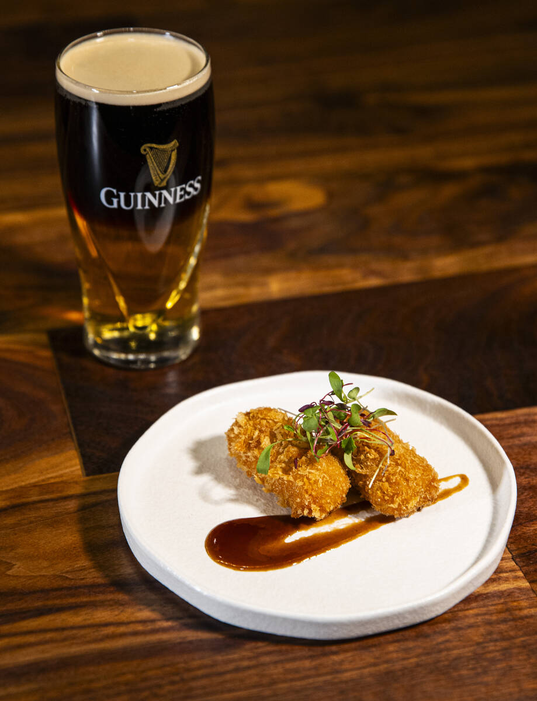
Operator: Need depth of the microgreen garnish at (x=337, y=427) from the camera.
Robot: 24.4 in
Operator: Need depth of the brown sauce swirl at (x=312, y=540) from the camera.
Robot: 23.6 in
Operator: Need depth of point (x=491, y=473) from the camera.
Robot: 24.9 in
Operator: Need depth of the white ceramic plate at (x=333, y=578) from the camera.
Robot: 22.9 in
